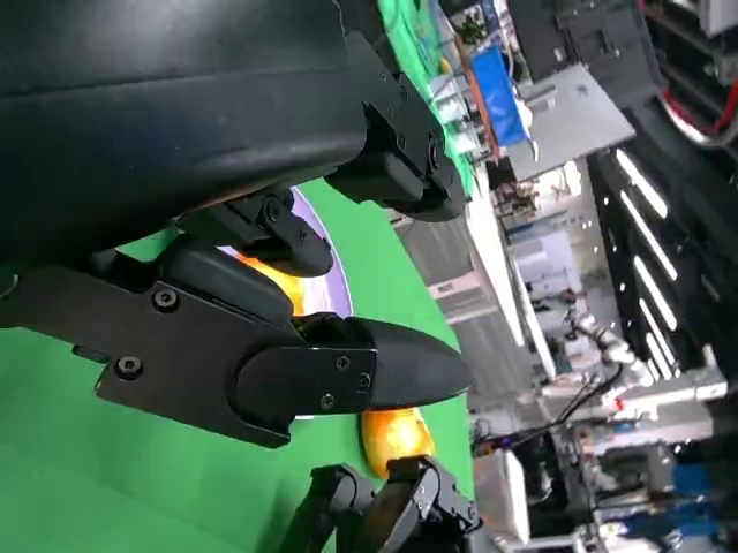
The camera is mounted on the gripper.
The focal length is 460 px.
[request] Quick sanity check: the spot at pixel <543, 157> more than 90 cm out from the camera? Return a boolean.
[reply] True
[request] Quick sanity check: the spot at pixel <582, 271> more than 1000 cm out from the camera? Return a boolean.
[reply] False
[request] Quick sanity check: the spot at pixel <6, 399> more than 30 cm out from the camera? Return a boolean.
[reply] False
